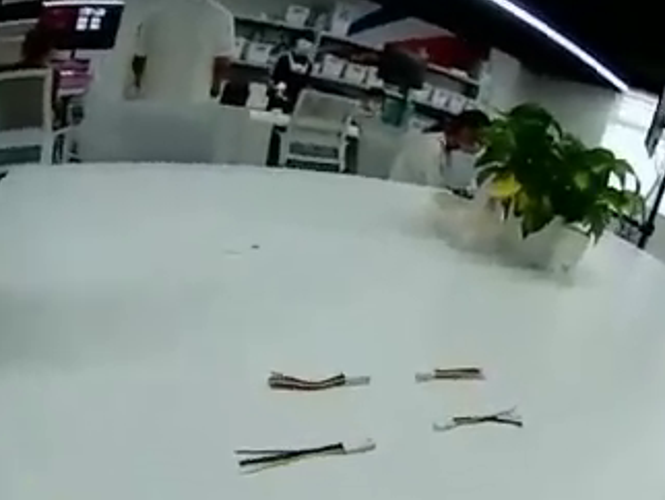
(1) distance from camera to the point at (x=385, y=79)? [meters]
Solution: Around 4.334 m
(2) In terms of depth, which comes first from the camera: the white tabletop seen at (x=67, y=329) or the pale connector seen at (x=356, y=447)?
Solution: The pale connector
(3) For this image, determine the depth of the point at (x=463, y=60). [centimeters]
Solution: Around 631.0 cm
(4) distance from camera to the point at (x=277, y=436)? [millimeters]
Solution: Around 295 mm
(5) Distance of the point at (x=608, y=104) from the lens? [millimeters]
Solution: Around 5268 mm
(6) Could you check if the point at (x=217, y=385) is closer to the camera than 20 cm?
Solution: No
